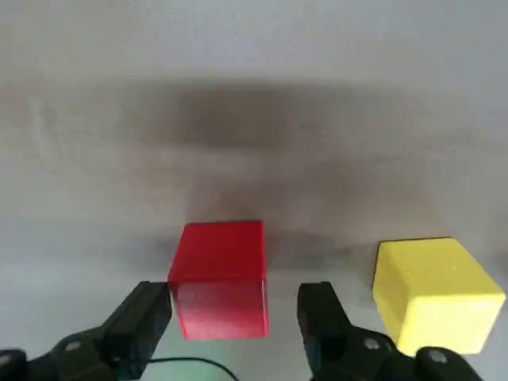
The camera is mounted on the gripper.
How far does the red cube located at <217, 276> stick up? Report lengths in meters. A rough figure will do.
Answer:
0.05
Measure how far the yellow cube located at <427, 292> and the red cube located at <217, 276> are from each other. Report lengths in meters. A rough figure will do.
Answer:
0.11
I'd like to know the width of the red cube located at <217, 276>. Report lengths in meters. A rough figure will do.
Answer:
0.05
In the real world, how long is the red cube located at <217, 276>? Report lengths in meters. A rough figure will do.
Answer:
0.06
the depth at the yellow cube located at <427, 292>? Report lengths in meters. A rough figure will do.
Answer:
0.16
